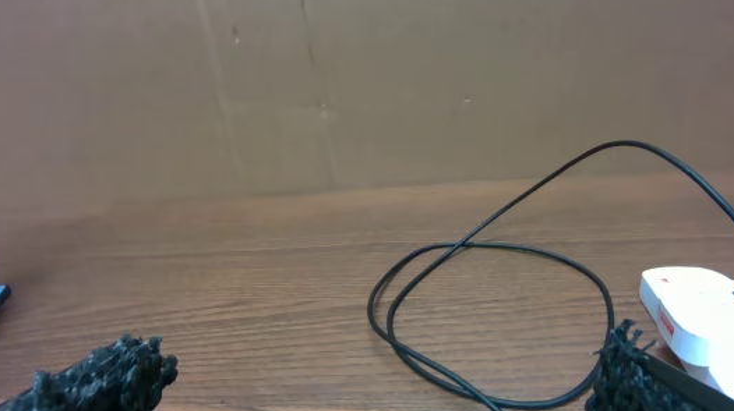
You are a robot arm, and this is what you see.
How far is the white adapter from where the fingertips are, in mm?
271

